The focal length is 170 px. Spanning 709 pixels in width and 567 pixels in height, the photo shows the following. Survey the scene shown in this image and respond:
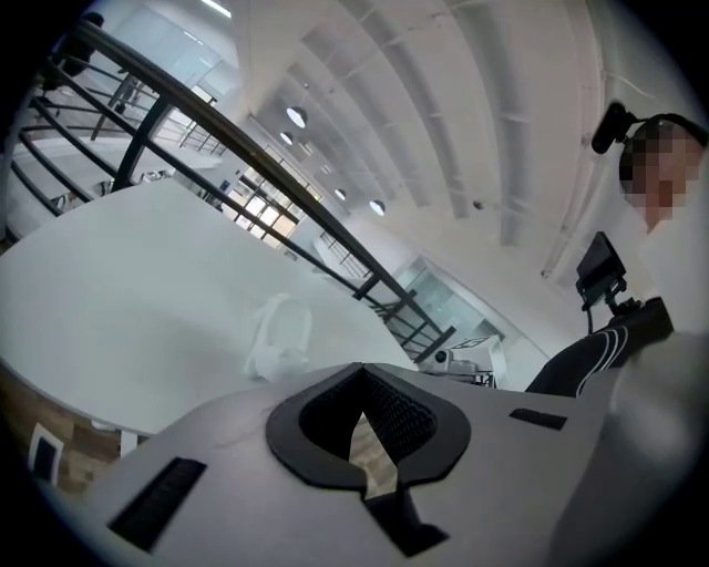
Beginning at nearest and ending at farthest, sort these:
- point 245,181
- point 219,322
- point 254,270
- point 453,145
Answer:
1. point 219,322
2. point 254,270
3. point 453,145
4. point 245,181

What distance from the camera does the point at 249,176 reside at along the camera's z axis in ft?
16.086

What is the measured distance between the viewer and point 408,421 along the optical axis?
2.49 inches

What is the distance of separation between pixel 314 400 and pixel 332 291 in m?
0.758

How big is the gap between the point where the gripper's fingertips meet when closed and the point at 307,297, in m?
0.466

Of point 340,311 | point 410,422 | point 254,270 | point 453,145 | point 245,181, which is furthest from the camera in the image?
point 245,181

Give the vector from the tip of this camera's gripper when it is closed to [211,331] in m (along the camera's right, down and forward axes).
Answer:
(-0.218, 0.018, 0.080)

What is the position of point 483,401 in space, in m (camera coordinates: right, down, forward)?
(0.054, 0.052, 0.053)

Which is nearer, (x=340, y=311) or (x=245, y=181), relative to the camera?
(x=340, y=311)

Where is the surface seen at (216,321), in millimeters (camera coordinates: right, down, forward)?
(-217, 61, 209)

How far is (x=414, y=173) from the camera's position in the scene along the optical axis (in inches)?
151.93

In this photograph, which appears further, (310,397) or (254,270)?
(254,270)

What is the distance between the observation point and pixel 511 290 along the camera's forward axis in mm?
3203

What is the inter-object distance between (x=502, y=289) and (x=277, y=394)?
483.6 centimetres

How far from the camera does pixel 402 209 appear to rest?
5.226 meters

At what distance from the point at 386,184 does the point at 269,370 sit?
236.44 inches

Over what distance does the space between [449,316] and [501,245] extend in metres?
2.590

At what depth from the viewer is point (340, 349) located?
448mm

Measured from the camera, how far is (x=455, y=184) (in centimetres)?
328.4

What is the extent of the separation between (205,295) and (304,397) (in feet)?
0.922

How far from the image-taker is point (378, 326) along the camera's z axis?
97.0 centimetres

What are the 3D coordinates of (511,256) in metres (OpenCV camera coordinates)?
(3.776, -0.632, 3.253)

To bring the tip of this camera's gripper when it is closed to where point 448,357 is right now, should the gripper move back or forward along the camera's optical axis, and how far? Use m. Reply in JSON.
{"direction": "forward", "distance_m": 0.095}

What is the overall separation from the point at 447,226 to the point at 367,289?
4323 mm

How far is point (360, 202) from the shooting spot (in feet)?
20.428

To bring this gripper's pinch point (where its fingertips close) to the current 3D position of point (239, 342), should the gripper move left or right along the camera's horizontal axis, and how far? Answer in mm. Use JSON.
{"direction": "left", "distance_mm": 189}

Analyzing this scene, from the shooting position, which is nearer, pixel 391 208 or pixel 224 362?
pixel 224 362
